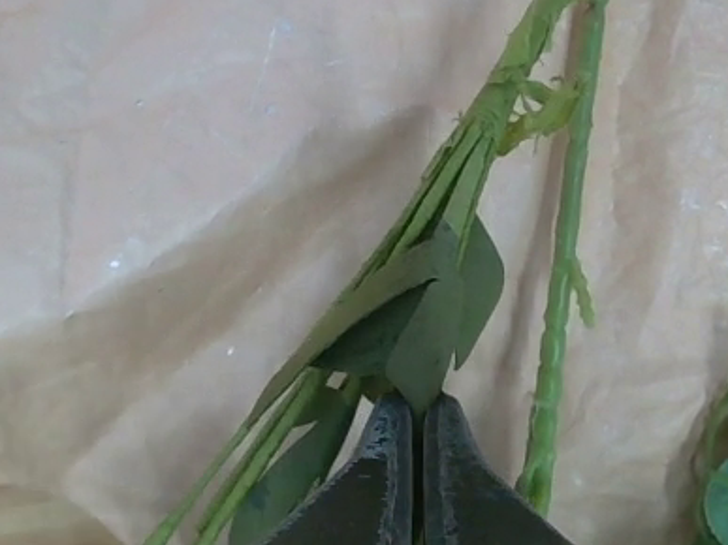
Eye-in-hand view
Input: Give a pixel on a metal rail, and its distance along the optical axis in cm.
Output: I can't spot any metal rail.
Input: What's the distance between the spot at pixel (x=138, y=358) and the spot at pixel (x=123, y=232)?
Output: Around 3.3 cm, point to point.
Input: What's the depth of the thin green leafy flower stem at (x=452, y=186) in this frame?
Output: 13.8 cm, roughly.
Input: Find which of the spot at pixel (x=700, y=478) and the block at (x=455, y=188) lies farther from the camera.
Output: I can't tell, because I don't see any block.
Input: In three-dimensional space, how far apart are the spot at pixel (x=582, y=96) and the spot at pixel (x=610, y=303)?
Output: ~4.9 cm
